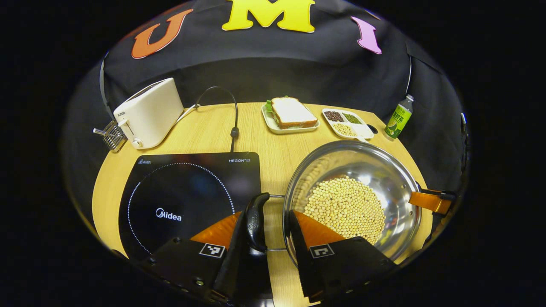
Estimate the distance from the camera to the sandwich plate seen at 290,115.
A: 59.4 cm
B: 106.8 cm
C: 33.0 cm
C
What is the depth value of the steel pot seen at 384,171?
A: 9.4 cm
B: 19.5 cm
B
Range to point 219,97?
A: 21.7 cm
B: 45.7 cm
B
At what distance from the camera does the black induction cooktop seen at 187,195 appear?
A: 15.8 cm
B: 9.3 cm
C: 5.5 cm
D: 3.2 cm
A
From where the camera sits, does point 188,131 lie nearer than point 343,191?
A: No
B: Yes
A
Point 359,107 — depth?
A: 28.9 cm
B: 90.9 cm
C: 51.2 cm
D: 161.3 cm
C
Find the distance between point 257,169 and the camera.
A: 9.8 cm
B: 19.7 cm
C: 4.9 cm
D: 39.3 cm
B
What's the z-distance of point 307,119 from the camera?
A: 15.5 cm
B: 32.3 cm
B
